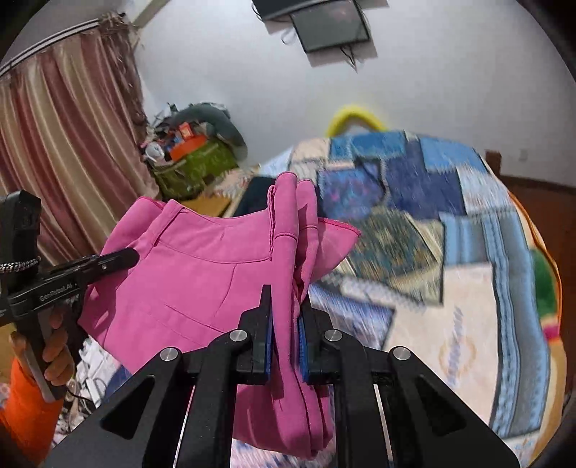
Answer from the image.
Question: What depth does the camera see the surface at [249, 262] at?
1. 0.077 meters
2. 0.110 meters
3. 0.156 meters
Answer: 3.

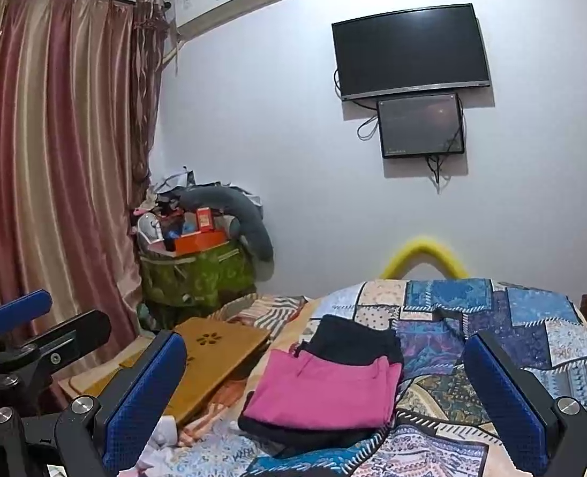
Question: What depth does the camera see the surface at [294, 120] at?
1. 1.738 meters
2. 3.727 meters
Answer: 1.

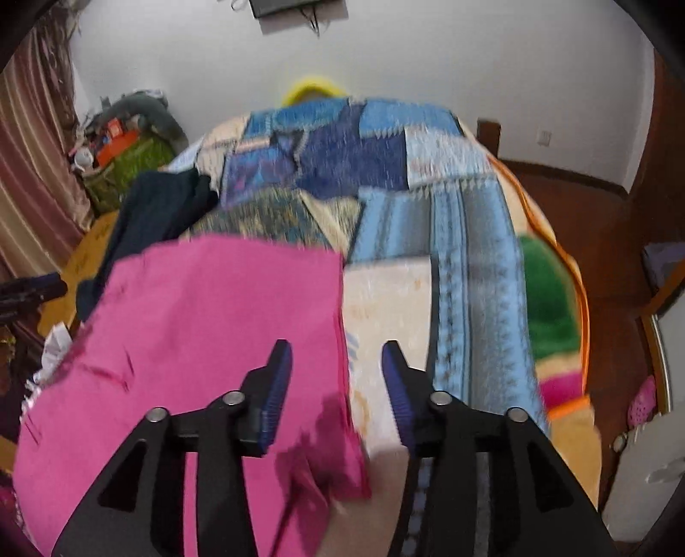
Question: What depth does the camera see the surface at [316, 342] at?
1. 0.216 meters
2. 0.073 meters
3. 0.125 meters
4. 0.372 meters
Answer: 1.

